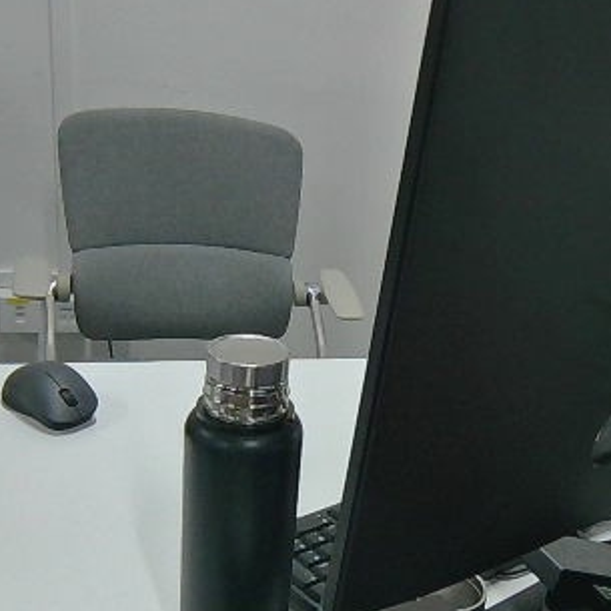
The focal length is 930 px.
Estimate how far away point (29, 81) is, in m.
1.93
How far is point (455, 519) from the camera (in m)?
0.49
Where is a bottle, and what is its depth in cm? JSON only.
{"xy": [243, 433], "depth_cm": 53.1}
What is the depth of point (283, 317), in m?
1.82
